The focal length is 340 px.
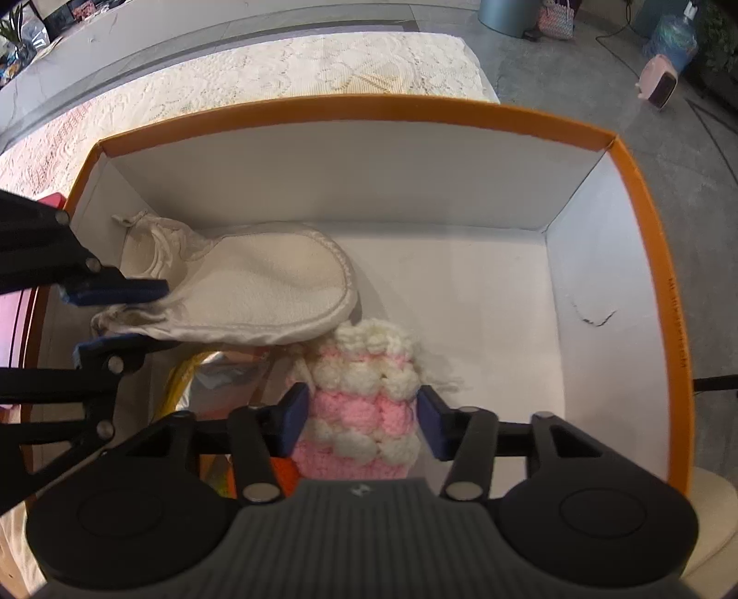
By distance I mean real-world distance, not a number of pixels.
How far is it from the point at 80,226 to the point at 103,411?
0.328ft

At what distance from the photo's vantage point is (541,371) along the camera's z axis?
0.200 meters

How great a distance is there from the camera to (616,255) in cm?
14.8

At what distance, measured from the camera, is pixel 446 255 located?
0.223 metres

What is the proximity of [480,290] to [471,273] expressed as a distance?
0.013 m

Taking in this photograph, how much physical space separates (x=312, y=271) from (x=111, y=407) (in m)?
0.134

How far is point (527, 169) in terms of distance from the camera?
6.49 inches

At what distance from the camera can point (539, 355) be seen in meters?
0.203

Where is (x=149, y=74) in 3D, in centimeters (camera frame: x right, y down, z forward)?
(-29.4, -32.6, 32.0)

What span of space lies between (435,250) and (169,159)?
0.574 ft

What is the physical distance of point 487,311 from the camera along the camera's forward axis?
0.213m

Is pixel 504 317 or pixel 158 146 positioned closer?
pixel 158 146

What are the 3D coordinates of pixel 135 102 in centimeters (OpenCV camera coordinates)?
(-28.3, -26.1, 30.0)

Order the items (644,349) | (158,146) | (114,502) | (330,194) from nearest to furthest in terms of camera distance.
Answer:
(114,502) < (644,349) < (158,146) < (330,194)

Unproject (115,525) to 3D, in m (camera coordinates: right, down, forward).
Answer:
(-0.047, 0.040, 0.043)

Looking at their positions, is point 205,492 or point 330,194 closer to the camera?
point 205,492

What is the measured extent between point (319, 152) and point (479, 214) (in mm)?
112

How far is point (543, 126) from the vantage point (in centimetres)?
13.4

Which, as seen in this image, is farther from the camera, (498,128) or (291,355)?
(291,355)

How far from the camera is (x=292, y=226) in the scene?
8.79 inches

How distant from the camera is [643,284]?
0.128 metres

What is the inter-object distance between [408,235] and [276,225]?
0.090 metres

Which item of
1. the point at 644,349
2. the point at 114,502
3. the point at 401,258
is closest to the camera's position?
the point at 114,502
